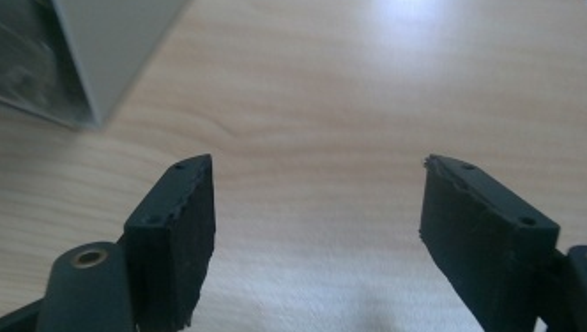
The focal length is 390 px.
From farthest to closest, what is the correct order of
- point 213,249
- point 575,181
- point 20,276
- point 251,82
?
point 251,82 > point 575,181 > point 20,276 > point 213,249

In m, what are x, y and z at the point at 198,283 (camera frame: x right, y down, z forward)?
(-0.021, 0.027, 0.087)

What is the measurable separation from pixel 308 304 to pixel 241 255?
0.032m

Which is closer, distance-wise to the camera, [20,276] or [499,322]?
[499,322]

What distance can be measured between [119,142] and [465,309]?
0.538 ft

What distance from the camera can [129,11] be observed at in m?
0.192

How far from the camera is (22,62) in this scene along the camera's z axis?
0.484 feet

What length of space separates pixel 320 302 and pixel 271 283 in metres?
0.019

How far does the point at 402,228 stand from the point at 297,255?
4.3 cm

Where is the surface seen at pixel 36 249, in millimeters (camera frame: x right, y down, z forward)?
(-102, 33, 150)

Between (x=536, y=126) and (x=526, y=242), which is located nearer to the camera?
(x=526, y=242)

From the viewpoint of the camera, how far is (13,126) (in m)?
0.189

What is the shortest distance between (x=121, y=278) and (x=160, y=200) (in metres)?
0.020

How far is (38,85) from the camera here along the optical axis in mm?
158

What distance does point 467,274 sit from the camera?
84 millimetres

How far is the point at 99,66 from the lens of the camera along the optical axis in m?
0.177

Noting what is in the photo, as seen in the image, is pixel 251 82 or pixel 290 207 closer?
pixel 290 207

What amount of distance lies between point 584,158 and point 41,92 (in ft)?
0.790

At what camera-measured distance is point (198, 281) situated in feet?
0.284

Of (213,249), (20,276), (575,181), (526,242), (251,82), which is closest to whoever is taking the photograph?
(526,242)

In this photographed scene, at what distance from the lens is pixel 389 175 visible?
17.0cm

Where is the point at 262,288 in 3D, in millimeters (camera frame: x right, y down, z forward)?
(-11, 45, 142)

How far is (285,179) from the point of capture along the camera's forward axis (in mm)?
170
